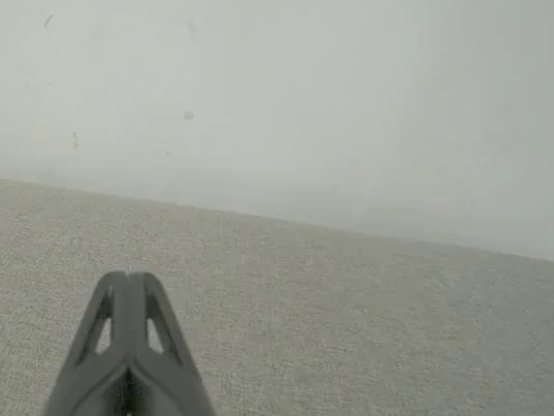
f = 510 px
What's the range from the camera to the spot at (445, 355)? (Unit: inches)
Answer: 14.4 inches
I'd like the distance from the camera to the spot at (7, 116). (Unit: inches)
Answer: 21.0 inches
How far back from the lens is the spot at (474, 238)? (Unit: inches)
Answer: 25.9 inches
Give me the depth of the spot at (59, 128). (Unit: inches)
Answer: 21.6 inches
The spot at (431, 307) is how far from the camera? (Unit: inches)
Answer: 16.3 inches
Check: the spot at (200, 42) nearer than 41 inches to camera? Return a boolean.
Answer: true
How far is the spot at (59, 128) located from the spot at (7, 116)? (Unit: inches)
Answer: 2.4 inches
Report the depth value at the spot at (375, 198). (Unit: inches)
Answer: 24.6 inches
